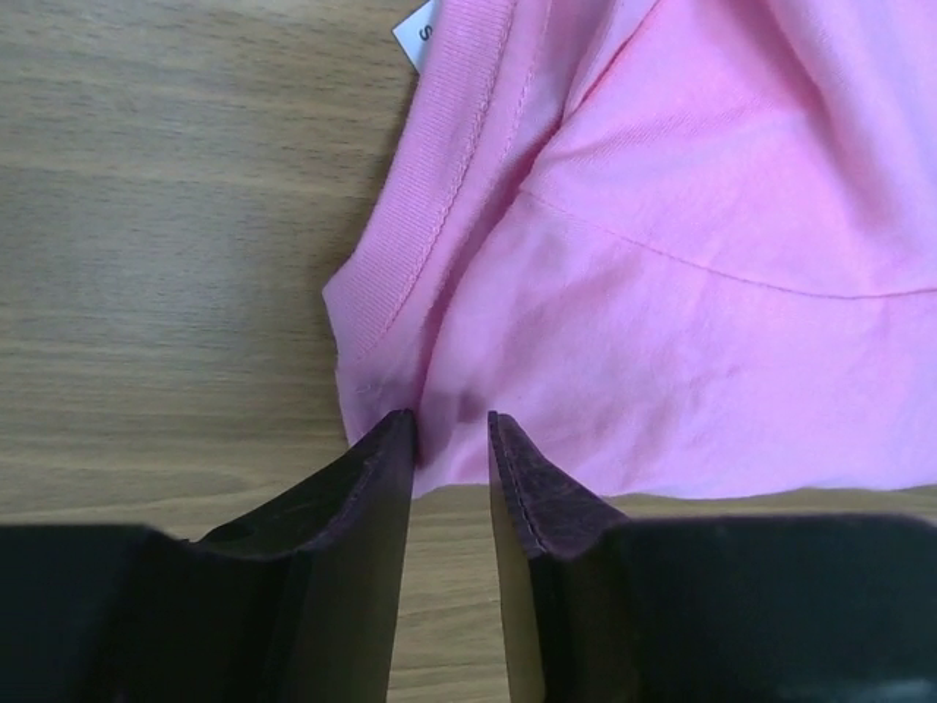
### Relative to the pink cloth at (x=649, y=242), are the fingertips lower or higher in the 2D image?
In the 2D image, the fingertips appear lower than the pink cloth at (x=649, y=242).

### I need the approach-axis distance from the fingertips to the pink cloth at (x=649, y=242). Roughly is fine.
The remaining forward travel before the fingers are even with the pink cloth at (x=649, y=242) is 3 cm.

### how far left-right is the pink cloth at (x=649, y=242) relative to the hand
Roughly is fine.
The off-center distance of the pink cloth at (x=649, y=242) from the gripper centerline is 5 cm right.

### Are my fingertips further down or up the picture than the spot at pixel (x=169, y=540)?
In the picture, the fingertips appear further up.

